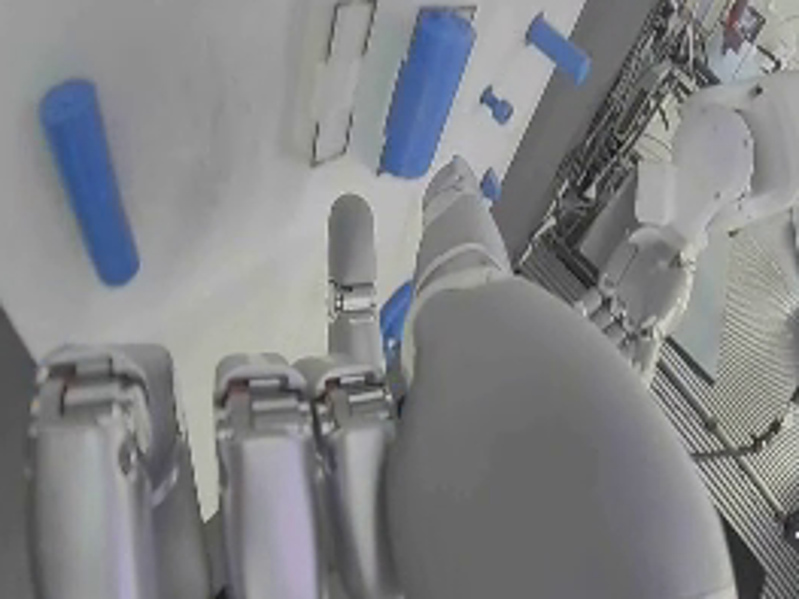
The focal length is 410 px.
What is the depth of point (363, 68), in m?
0.152
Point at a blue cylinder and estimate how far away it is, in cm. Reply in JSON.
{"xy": [429, 80], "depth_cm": 15.4}
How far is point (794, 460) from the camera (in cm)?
164.8
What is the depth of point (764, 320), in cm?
193.9
